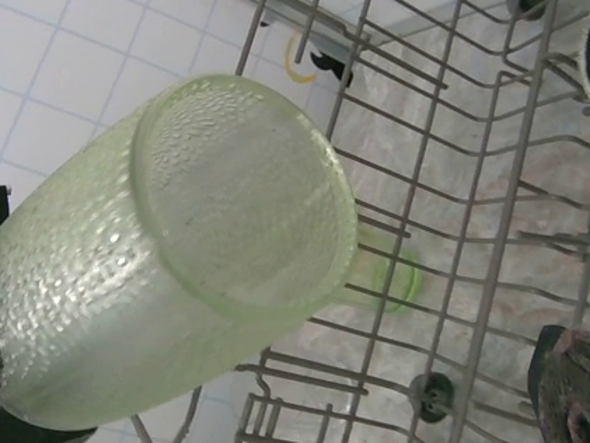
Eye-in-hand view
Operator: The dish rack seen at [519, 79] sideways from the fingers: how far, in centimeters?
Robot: Right: 20 centimeters
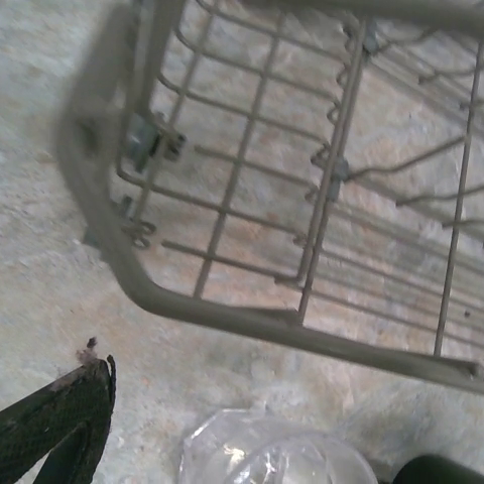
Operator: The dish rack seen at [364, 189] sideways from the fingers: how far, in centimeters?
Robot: Right: 5 centimeters
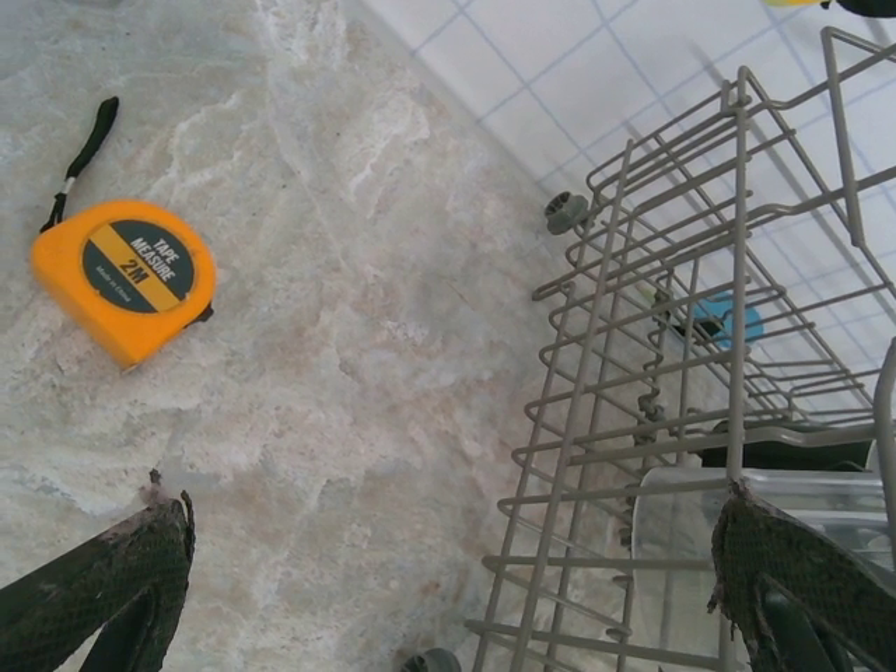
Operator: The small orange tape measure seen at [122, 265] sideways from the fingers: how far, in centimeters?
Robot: Left: 13 centimeters
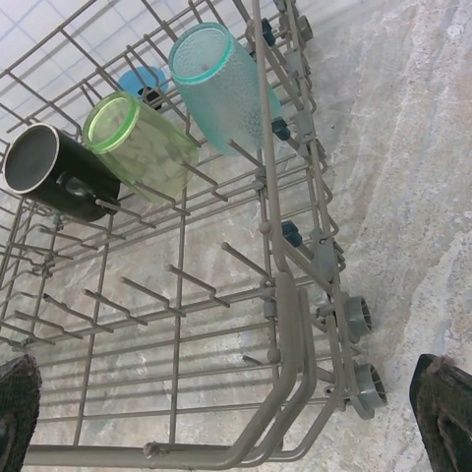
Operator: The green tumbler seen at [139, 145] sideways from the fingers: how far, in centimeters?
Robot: Left: 8 centimeters
